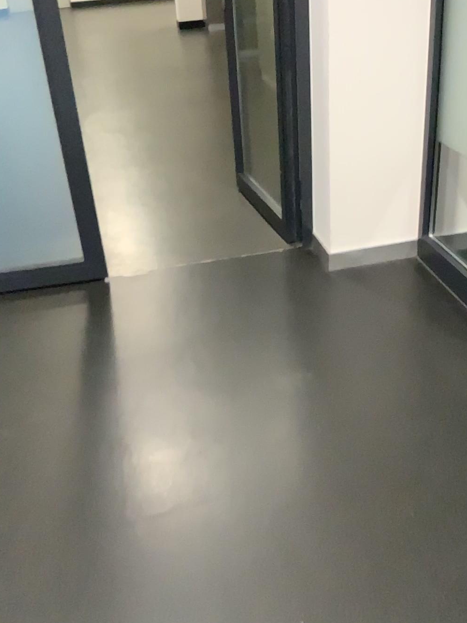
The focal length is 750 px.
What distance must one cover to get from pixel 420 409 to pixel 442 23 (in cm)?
150

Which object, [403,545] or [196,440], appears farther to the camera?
[196,440]

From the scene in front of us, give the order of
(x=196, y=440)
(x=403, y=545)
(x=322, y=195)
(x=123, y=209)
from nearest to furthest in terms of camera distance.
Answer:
(x=403, y=545) → (x=196, y=440) → (x=322, y=195) → (x=123, y=209)

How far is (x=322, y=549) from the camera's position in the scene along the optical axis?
1.82 meters

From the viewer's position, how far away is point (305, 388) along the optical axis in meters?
2.43

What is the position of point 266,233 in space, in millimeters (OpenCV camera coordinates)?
(163, -376, 3659)

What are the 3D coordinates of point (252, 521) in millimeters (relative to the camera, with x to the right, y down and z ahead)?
(50, 545, 1928)

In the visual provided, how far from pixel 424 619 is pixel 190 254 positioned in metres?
2.19

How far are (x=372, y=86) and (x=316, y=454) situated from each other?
1526mm

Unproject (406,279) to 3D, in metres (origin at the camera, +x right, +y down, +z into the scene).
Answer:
(0.71, -0.13, 3.06)

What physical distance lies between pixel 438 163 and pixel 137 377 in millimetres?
1533

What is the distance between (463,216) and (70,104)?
1.71m

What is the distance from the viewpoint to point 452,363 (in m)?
2.49

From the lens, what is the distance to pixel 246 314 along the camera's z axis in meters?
2.91

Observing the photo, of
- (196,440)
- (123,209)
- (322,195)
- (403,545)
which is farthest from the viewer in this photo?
(123,209)

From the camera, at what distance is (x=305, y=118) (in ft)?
10.3

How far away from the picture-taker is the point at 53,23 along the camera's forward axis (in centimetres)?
287

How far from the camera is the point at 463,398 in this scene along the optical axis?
2.31 m

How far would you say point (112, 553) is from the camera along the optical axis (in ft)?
6.15

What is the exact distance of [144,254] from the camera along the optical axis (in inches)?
138

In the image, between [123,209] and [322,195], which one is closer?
[322,195]

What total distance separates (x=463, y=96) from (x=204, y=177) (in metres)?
1.86
